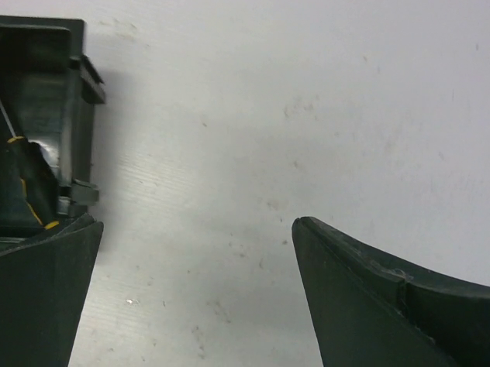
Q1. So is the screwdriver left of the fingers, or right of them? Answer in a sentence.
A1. Relative to my fingers, the screwdriver is on my left.

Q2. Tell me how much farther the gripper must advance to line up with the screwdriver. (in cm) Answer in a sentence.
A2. Only counting the approach direction, the screwdriver is forward of the fingertip plane by 10.1 centimetres.

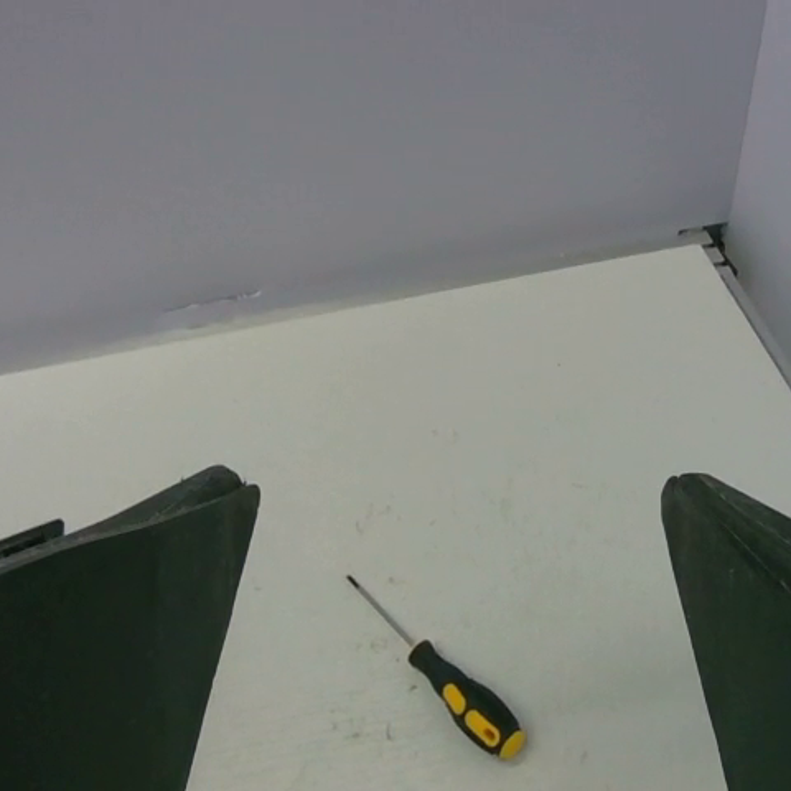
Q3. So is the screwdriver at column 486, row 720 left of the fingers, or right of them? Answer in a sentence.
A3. Relative to my fingers, the screwdriver is on my right.

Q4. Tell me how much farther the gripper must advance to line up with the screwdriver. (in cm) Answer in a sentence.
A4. Only counting the approach direction, the screwdriver is forward of the fingertip plane by 3.0 centimetres.

